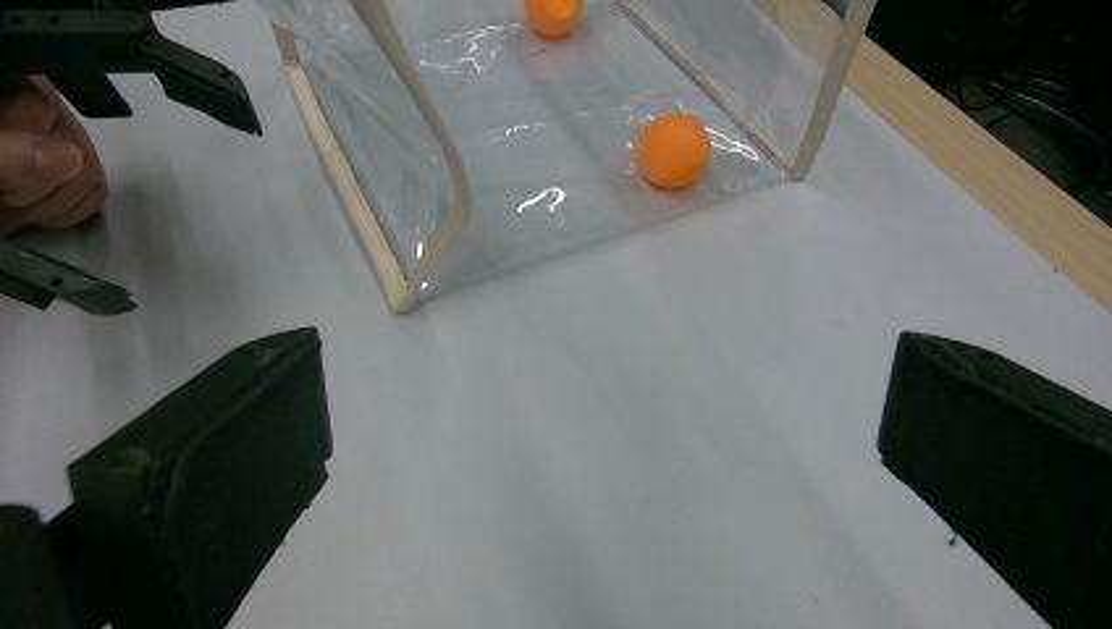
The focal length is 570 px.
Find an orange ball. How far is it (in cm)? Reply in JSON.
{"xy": [672, 150], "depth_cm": 30.2}
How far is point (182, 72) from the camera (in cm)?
20.0
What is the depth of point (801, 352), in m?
0.272
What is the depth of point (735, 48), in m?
0.406
